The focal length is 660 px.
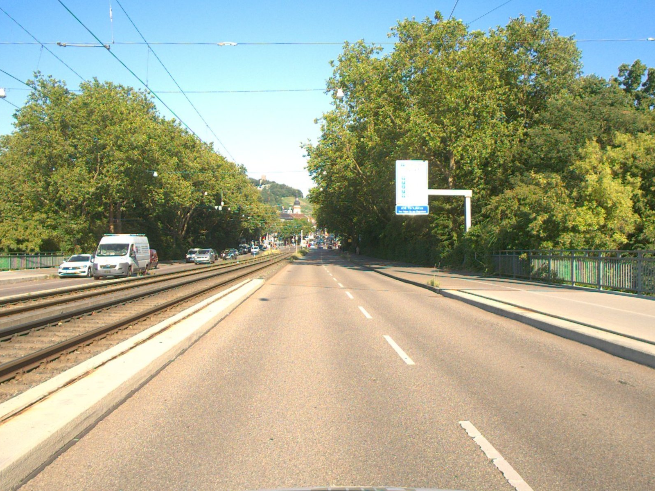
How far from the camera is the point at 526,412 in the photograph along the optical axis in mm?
6370

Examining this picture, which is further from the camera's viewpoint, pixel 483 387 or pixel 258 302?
pixel 258 302

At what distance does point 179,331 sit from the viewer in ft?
36.4

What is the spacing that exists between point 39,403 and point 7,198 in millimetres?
55588

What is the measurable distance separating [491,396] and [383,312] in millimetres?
9329

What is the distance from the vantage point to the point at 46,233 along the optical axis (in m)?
57.5

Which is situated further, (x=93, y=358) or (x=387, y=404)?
(x=93, y=358)

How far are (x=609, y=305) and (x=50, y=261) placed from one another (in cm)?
4694

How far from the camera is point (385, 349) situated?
34.0 ft

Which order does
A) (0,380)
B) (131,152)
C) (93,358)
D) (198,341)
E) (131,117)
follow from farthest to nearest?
(131,117) → (131,152) → (198,341) → (93,358) → (0,380)

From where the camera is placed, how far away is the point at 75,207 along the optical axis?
6094cm

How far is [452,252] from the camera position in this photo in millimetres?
41640

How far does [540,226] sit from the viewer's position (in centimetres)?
2661

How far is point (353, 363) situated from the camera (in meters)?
9.07

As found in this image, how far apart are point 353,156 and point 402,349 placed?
61.0 metres

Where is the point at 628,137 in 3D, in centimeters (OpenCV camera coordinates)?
(1397, -479, 3062)

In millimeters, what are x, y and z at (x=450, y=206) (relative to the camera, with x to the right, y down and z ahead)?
(8088, -2469, 43242)

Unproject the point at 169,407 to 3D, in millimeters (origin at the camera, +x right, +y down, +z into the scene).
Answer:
(-1583, 1545, 6619)

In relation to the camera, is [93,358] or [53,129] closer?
[93,358]

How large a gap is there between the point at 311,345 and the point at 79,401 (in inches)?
204

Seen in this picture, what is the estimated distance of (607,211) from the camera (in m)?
26.8

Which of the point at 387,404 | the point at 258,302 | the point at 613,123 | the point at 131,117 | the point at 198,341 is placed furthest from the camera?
the point at 131,117

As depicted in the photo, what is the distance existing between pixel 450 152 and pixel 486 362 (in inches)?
1418
